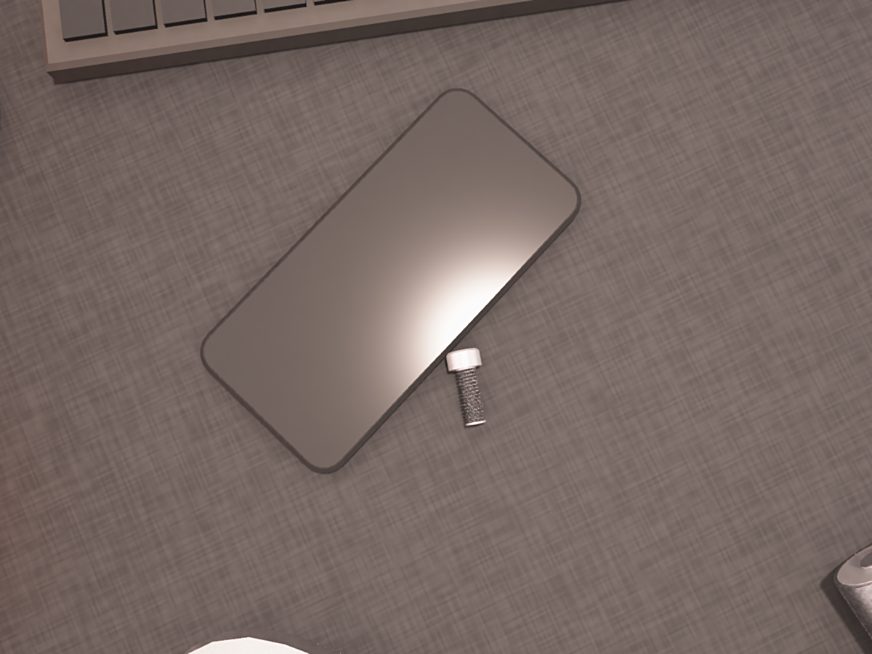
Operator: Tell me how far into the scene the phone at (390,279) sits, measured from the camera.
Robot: Somewhere near 0.314 m.
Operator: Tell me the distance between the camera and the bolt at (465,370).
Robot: Its depth is about 0.309 m.
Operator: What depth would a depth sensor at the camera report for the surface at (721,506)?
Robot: Roughly 0.312 m from the viewpoint.
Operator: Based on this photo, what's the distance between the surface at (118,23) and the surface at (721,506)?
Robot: My estimate is 0.288 m.
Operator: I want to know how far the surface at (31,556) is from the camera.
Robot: 0.311 m.
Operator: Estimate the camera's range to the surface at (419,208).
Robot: Estimated at 0.317 m.
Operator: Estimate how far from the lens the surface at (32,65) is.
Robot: It's roughly 0.333 m from the lens.
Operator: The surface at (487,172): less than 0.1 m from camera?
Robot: nope
